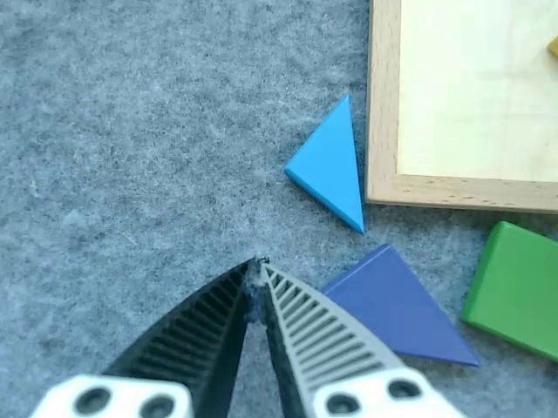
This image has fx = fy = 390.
**Question:** Find the depth of the light blue triangle at (x=332, y=165). Use millimeters. Tell me briefly.
**Answer:** The camera sees the light blue triangle at (x=332, y=165) at a depth of 127 mm.

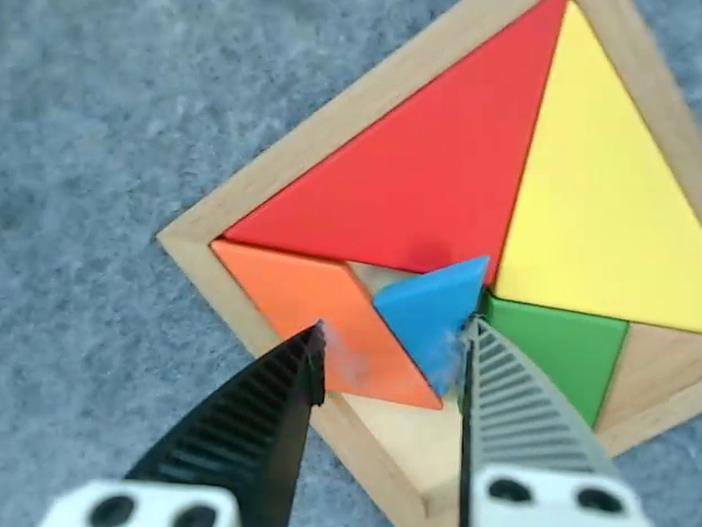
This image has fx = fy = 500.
**Question:** Find the depth of the yellow triangle at (x=598, y=220). Use millimeters. Tell me briefly.
**Answer:** The camera sees the yellow triangle at (x=598, y=220) at a depth of 115 mm.

